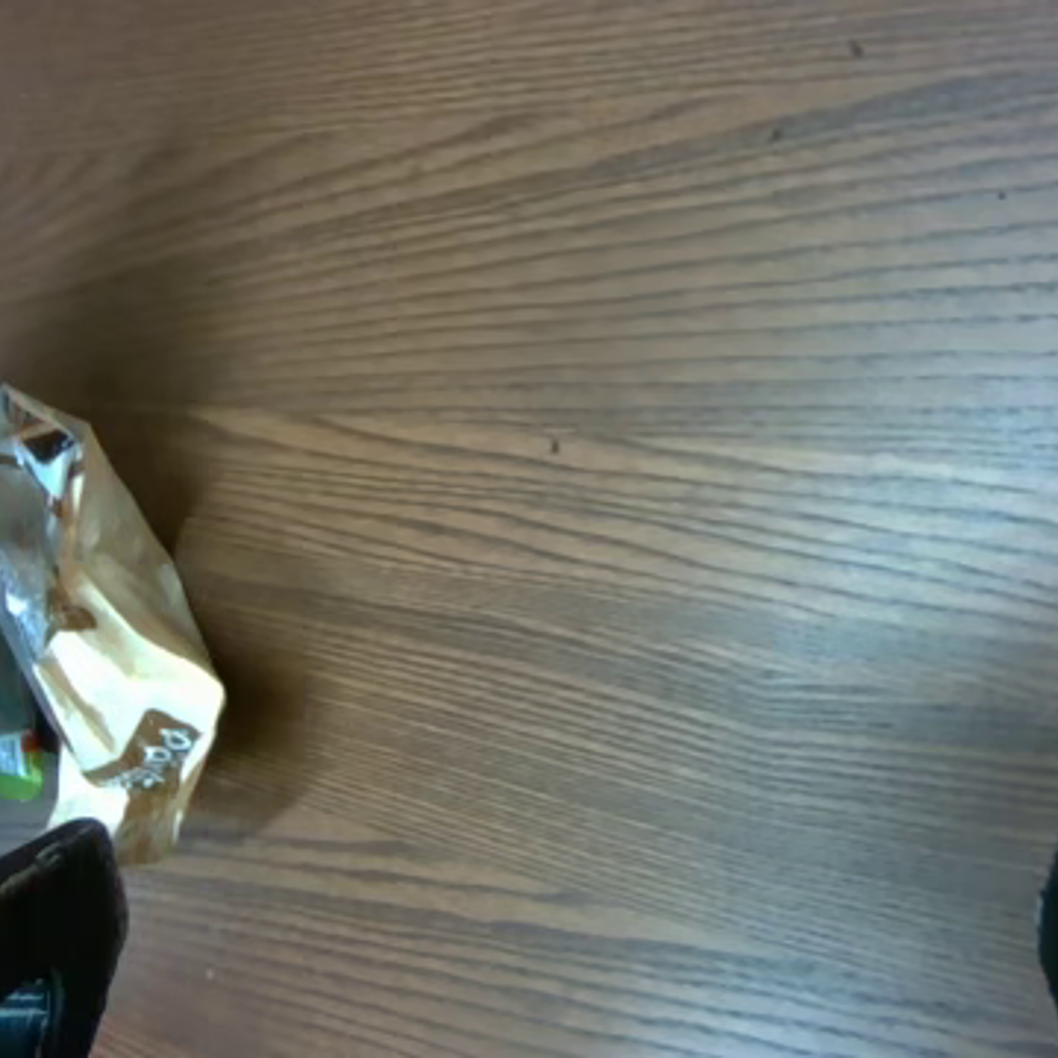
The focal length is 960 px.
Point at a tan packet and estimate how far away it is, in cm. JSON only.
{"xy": [51, 542], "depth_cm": 36.8}
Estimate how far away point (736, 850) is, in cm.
31.7
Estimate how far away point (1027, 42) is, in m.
0.289
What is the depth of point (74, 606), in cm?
36.0
